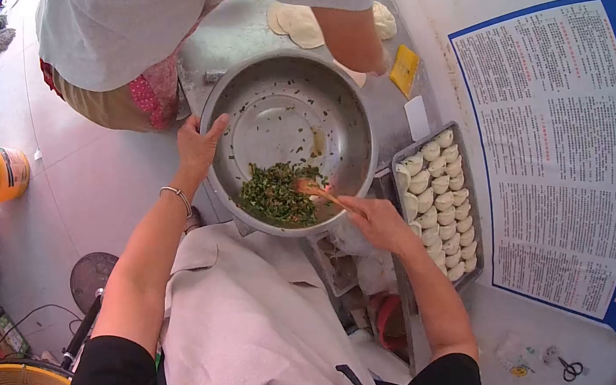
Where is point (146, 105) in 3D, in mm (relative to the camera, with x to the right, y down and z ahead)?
(-288, -162, 407)

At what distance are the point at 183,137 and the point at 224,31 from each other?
332 millimetres

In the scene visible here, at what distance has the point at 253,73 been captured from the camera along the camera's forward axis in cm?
55.4

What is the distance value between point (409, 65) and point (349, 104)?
0.362 meters

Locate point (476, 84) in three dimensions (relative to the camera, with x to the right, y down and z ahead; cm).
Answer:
(55.0, -34.5, 69.0)

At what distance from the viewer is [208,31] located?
53.0 centimetres

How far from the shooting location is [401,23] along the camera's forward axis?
0.770 meters

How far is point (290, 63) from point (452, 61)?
562mm

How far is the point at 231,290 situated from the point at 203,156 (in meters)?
0.227

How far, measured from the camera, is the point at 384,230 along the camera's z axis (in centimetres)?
41.4

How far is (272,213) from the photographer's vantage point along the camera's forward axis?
578 millimetres

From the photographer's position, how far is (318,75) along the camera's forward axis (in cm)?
60.8

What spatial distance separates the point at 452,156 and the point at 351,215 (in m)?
0.545

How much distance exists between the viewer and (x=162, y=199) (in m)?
0.355

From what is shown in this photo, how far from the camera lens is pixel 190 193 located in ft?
1.324

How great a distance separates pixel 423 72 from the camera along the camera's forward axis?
83.5 cm

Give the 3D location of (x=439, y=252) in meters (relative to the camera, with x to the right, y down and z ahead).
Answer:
(0.444, 0.195, 0.807)
